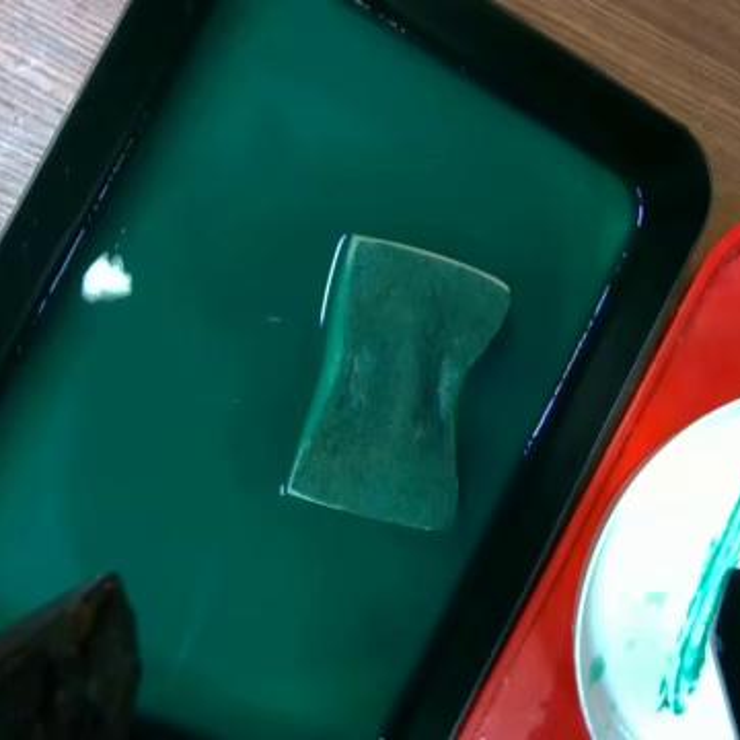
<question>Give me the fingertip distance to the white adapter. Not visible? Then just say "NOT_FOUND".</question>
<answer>NOT_FOUND</answer>
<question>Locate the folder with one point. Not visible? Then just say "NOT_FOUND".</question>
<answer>NOT_FOUND</answer>
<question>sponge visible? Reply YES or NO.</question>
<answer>YES</answer>
